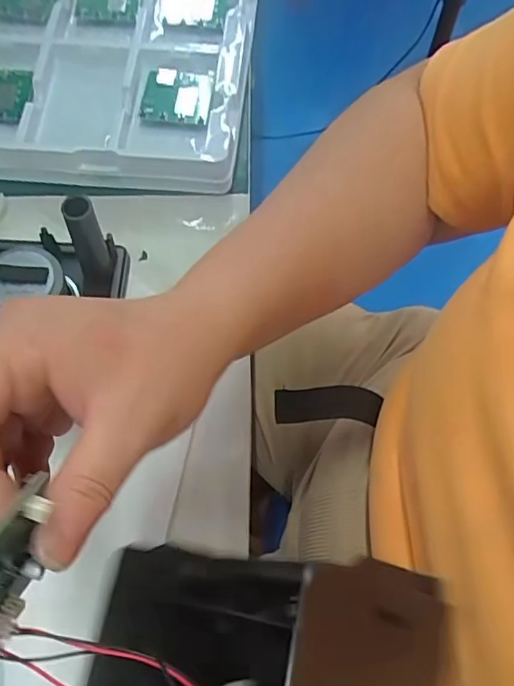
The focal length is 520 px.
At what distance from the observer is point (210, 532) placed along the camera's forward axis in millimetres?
314

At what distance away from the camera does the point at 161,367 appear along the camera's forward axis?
7.49 inches

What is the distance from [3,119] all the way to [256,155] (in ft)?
3.385

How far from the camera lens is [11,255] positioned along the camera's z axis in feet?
1.170

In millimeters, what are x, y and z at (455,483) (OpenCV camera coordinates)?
(88, 69, 237)

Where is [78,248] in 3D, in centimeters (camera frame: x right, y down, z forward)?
(-12.9, -5.6, 38.7)

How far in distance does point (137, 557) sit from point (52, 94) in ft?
1.319

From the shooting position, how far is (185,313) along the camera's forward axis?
0.220 meters

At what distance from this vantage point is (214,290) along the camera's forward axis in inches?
9.66

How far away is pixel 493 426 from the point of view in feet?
0.749

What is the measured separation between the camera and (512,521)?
20.9 cm

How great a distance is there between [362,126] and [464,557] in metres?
0.237

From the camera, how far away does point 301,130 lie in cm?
152.7

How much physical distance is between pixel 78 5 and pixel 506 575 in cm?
56.0

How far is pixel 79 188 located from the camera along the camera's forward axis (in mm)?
457

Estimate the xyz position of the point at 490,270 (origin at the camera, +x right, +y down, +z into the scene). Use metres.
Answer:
(0.105, -0.024, 0.270)
